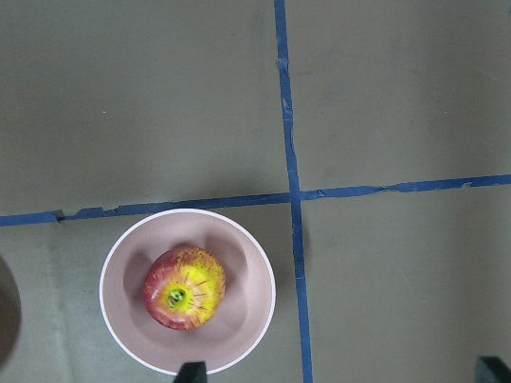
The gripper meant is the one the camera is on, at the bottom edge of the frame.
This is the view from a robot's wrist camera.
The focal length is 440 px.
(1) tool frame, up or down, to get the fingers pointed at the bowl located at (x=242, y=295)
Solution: down
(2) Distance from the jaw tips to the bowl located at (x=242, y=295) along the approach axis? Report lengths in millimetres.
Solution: 282 millimetres
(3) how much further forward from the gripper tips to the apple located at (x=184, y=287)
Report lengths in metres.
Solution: 0.227 metres
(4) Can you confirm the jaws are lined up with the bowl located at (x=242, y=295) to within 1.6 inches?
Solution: no
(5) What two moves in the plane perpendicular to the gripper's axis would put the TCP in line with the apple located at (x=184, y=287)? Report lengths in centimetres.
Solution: left: 12.0 centimetres and down: 3.1 centimetres
